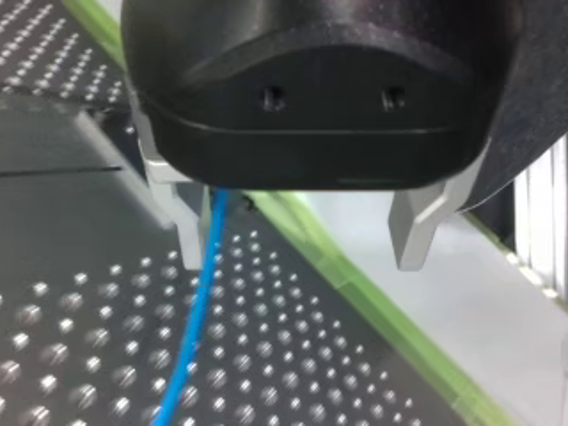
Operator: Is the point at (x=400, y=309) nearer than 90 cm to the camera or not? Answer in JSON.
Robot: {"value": true}
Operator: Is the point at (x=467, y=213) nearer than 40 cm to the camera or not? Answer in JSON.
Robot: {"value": false}
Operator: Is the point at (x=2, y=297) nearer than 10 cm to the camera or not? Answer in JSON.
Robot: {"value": false}
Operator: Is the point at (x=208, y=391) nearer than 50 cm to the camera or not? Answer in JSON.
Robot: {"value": true}
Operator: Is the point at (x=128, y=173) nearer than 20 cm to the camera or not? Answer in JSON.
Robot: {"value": false}
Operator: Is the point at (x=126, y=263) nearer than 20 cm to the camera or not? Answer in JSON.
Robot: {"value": false}
